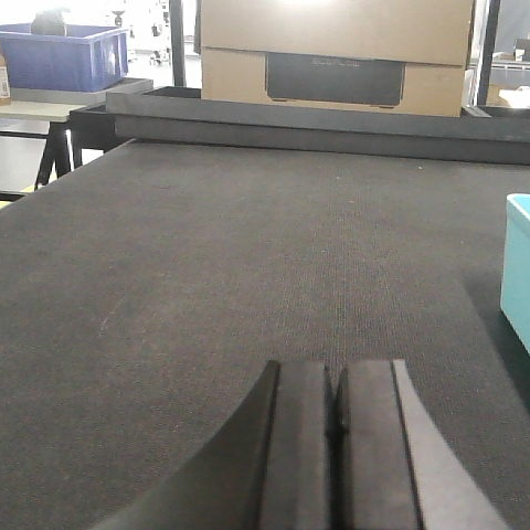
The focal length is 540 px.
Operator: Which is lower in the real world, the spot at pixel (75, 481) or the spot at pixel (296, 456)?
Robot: It's the spot at pixel (75, 481).
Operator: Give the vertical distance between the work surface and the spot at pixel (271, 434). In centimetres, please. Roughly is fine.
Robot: It's 17 cm up.
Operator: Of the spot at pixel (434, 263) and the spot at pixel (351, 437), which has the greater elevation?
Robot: It's the spot at pixel (351, 437).
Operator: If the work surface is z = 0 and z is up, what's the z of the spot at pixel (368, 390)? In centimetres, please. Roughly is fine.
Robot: Its height is 17 cm.
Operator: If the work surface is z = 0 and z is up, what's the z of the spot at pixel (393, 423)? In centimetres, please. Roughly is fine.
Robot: It's 17 cm up.
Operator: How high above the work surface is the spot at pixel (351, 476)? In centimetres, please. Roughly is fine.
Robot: It's 17 cm up.
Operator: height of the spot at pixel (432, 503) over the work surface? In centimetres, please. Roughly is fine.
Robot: Its height is 17 cm.
